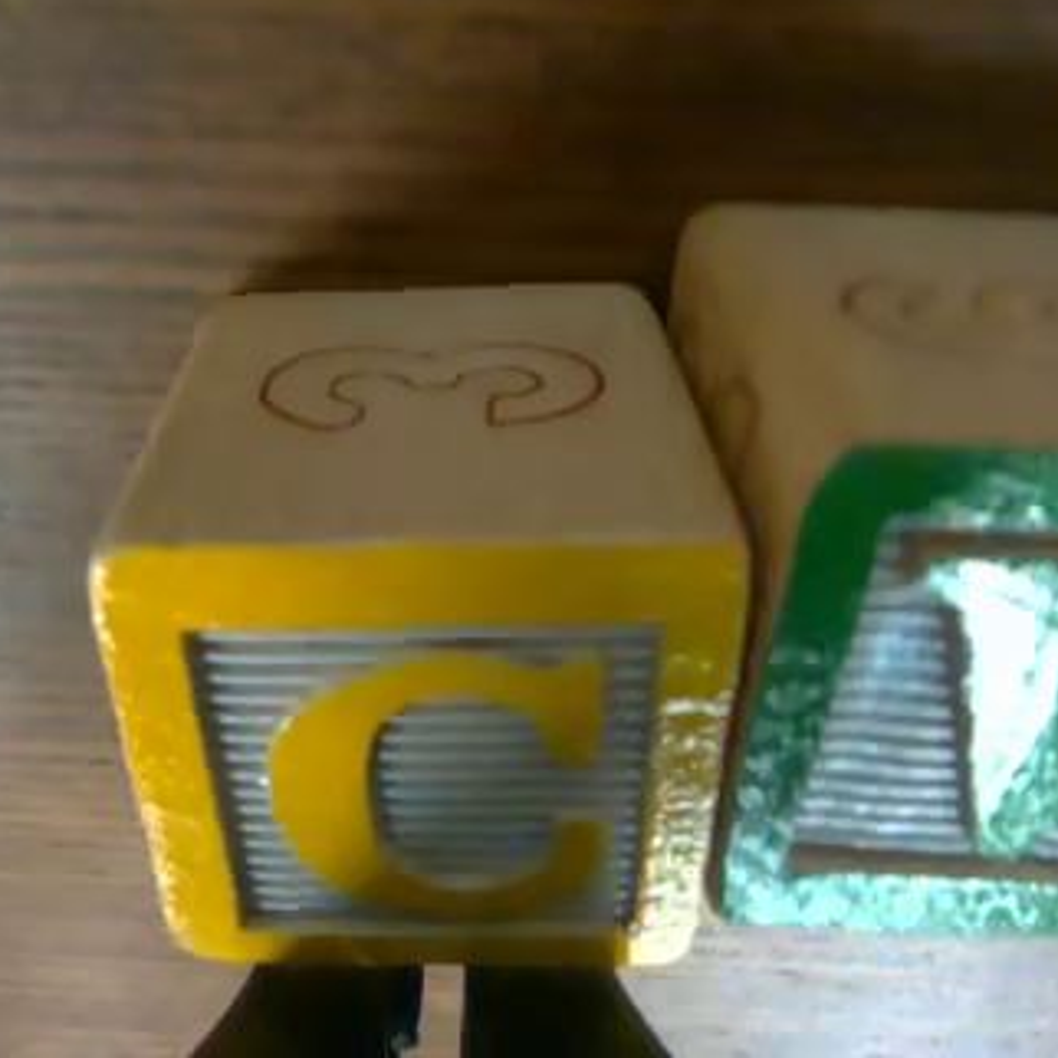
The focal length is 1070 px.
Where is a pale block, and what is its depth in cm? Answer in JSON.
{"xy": [422, 563], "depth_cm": 4.6}
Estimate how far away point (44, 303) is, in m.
0.073
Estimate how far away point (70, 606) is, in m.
0.086
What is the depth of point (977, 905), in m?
0.053
